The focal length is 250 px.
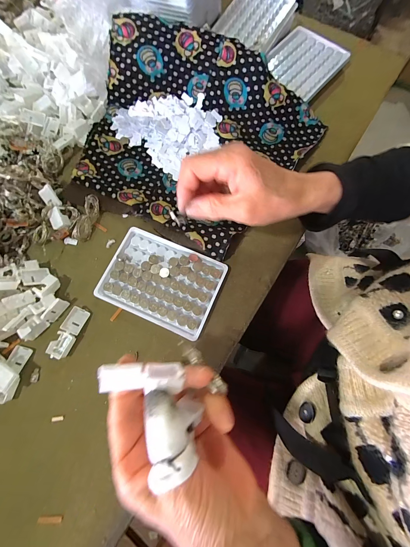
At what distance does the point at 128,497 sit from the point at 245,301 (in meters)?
0.196

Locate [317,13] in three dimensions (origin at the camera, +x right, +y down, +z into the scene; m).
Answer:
(0.484, -1.117, 1.086)

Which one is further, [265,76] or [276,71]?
[276,71]

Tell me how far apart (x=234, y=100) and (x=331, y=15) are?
1.252 meters

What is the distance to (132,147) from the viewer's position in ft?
1.133

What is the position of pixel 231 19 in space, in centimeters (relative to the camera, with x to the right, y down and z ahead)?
(3.9, -37.6, 37.5)

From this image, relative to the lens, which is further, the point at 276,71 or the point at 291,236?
the point at 276,71

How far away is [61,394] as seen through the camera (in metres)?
0.266

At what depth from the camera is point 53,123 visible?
0.347m

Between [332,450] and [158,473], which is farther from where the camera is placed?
[332,450]

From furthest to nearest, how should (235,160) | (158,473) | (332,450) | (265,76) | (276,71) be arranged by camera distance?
(276,71) > (265,76) > (332,450) > (235,160) > (158,473)

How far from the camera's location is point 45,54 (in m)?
0.362

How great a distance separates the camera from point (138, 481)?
16.3 centimetres

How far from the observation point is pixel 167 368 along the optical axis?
0.186 metres

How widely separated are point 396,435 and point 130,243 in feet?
0.981

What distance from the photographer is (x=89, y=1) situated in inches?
12.05

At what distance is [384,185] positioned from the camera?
0.846 feet

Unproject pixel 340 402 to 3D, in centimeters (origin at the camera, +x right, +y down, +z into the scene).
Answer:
(12.0, 11.4, 22.4)

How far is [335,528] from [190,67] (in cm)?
56.3

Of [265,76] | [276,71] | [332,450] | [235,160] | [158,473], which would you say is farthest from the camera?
[276,71]

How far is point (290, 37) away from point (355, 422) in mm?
515

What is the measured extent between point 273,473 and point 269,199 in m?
0.296

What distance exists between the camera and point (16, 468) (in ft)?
0.815
